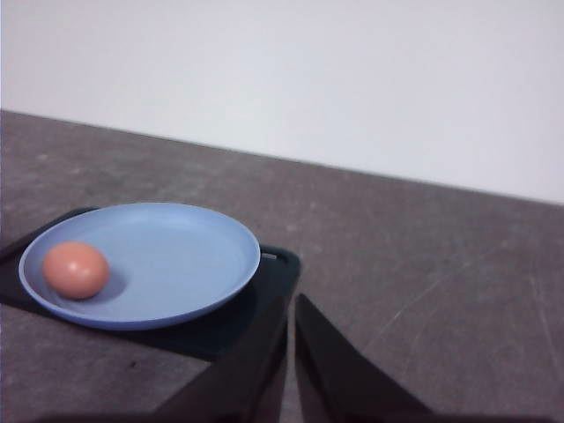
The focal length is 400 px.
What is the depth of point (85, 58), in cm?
74.9
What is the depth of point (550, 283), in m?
0.452
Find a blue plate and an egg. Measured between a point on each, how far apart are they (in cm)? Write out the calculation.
Blue plate: pixel (179, 259), depth ≈ 39.1 cm
Egg: pixel (75, 269), depth ≈ 30.4 cm
Offset in the image plane ≈ 5.5 cm
Depth offset = 39.1 − 30.4 = 8.7 cm
Distance = √(offset in the image plane² + depth offset²) = √(5.5² + 8.7²) = 10.3 cm
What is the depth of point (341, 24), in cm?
64.6
